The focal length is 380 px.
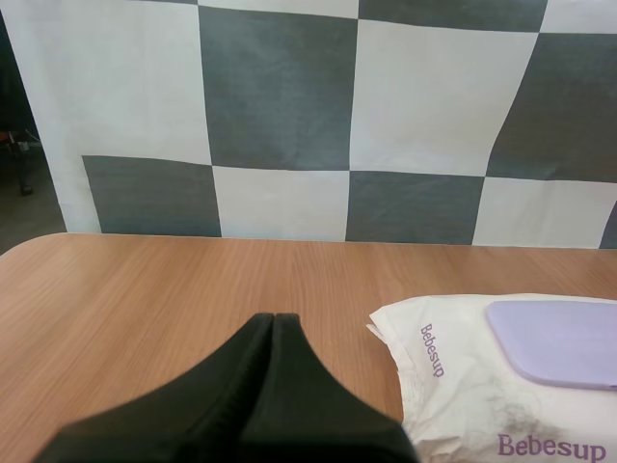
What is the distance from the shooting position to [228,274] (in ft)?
1.284

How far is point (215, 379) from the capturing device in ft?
0.240

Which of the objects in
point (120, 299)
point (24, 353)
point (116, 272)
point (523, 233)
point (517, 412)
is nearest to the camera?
point (517, 412)

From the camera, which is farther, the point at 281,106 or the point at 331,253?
the point at 331,253

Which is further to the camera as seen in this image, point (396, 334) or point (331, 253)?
point (331, 253)

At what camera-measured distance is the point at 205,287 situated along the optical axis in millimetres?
371

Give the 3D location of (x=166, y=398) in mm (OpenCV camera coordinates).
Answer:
(-25, 29, 64)

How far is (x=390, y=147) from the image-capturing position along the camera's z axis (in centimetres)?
41.6

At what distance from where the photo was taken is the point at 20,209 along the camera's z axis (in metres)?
1.671

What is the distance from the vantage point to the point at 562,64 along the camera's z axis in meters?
0.334

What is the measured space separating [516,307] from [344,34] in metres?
0.282

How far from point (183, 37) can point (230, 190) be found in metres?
0.163

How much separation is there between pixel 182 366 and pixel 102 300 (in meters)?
0.125

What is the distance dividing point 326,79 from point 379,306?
23.2 cm

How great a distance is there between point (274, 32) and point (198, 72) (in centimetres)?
8.7

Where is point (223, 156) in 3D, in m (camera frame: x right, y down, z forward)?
(-0.102, -0.082, 0.417)

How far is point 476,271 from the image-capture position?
1.331 ft

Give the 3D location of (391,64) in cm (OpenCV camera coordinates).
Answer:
(7.4, -16.2, 36.3)

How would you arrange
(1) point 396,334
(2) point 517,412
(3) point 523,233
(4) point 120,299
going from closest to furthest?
1. (2) point 517,412
2. (1) point 396,334
3. (4) point 120,299
4. (3) point 523,233

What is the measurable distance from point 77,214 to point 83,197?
0.092ft

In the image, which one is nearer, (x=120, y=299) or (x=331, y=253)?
(x=120, y=299)

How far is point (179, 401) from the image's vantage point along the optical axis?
0.205 ft

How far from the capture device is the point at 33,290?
1.187 ft
